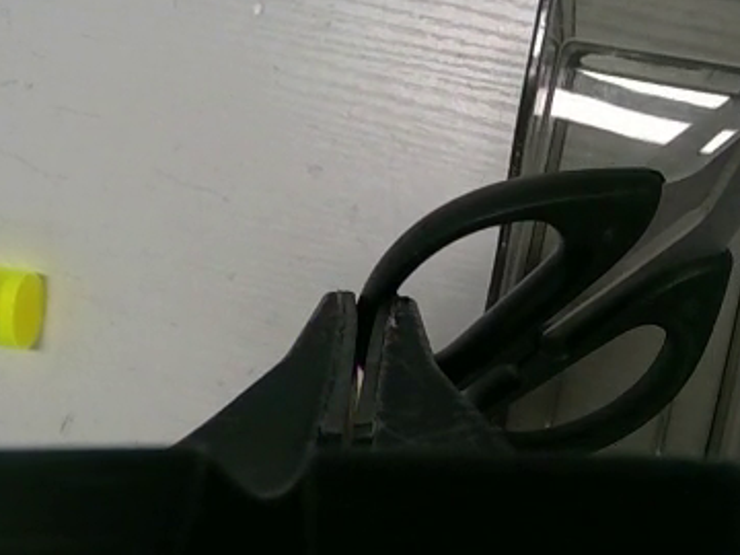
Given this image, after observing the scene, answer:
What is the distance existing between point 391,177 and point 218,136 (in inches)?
2.29

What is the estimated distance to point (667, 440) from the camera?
9.28 inches

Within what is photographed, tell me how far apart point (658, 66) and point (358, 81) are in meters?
0.089

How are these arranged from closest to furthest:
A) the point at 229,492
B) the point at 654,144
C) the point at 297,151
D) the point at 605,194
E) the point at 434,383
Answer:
the point at 229,492 → the point at 434,383 → the point at 605,194 → the point at 654,144 → the point at 297,151

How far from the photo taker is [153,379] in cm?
27.1

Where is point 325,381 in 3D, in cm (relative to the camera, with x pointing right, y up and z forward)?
(-0.5, -1.3, 10.1)

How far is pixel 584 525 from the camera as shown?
3.2cm

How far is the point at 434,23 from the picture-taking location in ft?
0.791

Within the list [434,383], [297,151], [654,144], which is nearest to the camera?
[434,383]

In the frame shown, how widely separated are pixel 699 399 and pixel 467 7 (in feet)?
0.442

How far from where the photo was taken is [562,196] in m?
0.147

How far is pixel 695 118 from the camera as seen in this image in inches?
8.85

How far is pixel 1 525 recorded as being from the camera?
0.033 m

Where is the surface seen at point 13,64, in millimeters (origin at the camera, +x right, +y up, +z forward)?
(-121, 72, 272)

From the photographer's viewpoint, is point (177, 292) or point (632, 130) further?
point (177, 292)

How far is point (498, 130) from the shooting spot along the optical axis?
0.240 meters

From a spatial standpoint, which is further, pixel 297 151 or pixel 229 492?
pixel 297 151

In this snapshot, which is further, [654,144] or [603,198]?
[654,144]

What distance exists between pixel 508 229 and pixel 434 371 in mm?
135

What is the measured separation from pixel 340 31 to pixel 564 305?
0.130 meters

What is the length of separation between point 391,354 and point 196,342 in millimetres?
168

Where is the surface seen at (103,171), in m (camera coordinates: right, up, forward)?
(-0.088, 0.035, 0.269)

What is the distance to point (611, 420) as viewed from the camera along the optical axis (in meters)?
0.184
